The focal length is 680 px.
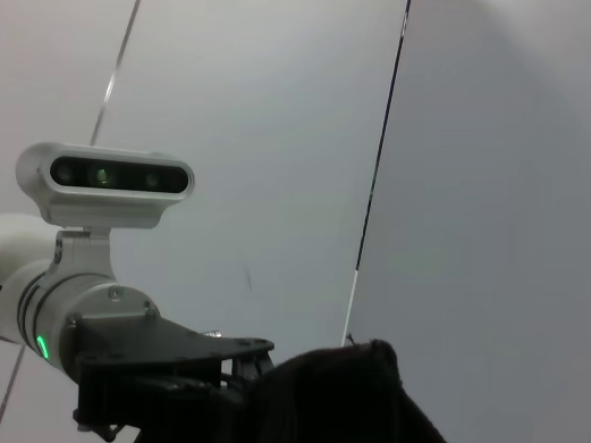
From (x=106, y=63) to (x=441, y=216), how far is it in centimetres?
46.3

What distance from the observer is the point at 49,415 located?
0.728m

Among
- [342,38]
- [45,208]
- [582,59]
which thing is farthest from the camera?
[342,38]

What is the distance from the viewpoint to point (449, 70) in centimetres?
98.7

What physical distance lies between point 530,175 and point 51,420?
61.1 cm

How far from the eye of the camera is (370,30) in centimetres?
105.5

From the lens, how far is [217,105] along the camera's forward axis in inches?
34.82

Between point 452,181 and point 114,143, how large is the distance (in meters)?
0.438

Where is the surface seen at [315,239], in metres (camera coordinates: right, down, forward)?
(0.029, 0.025, 0.963)

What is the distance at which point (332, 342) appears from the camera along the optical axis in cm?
96.6

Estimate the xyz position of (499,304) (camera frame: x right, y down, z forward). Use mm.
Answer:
(237, 97, 803)

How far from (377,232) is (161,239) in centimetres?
32.6

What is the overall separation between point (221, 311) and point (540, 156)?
432 mm

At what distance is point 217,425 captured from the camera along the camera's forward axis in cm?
26.7

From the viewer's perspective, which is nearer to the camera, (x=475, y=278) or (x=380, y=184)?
(x=475, y=278)

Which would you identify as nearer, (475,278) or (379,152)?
(475,278)

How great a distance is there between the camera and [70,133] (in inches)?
30.09

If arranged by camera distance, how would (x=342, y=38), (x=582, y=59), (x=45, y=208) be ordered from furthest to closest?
1. (x=342, y=38)
2. (x=582, y=59)
3. (x=45, y=208)

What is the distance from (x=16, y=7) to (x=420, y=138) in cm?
55.0

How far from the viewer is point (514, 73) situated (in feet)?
2.938

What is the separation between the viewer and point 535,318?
76.1 cm

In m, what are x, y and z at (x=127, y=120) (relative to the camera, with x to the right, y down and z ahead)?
(-0.197, -0.118, 0.809)

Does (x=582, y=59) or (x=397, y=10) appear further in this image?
(x=397, y=10)
